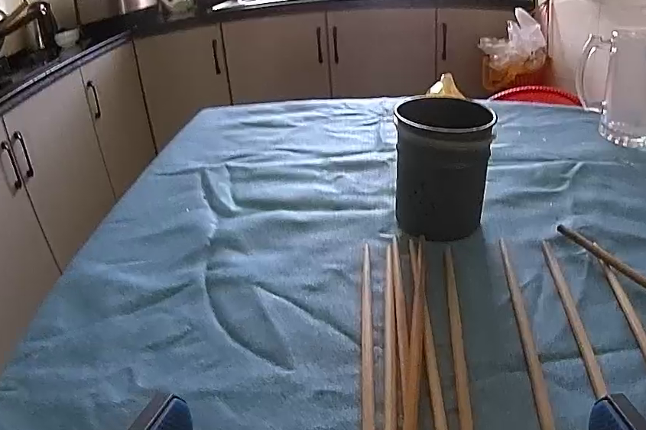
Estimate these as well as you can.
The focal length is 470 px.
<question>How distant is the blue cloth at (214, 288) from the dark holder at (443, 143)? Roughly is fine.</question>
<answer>From the dark holder at (443, 143) to the blue cloth at (214, 288) it is 20 cm.</answer>
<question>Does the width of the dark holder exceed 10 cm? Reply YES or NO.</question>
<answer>NO</answer>
